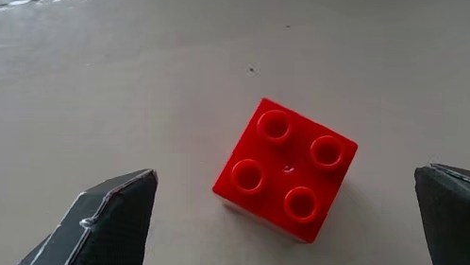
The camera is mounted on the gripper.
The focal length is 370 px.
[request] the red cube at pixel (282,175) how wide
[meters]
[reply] Around 0.031 m.
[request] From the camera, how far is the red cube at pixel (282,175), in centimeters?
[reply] Around 10.5 cm.
